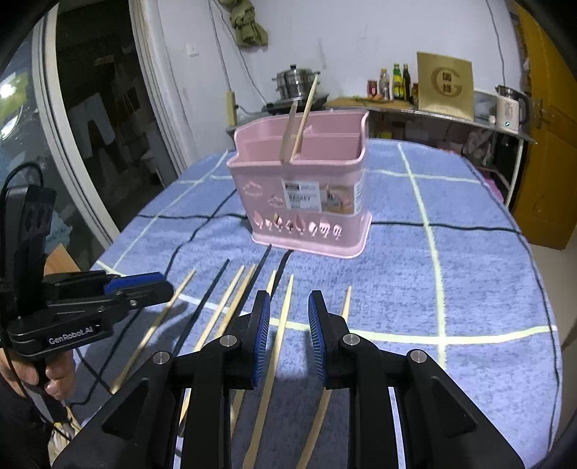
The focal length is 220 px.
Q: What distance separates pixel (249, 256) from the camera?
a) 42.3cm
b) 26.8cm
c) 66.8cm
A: b) 26.8cm
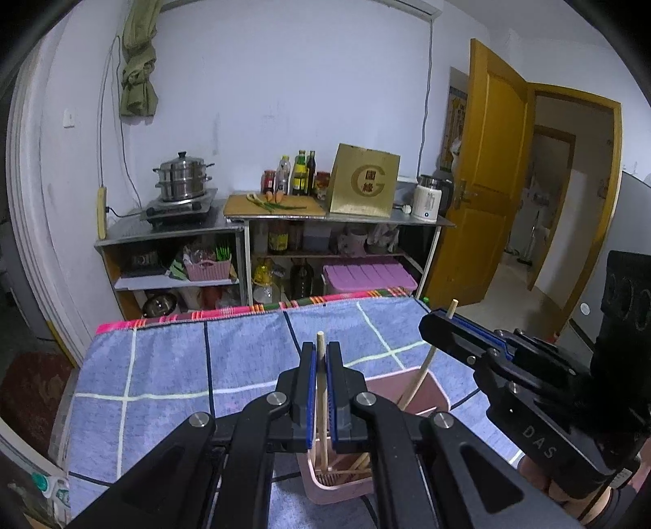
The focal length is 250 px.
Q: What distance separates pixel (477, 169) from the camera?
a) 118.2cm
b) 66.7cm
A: a) 118.2cm
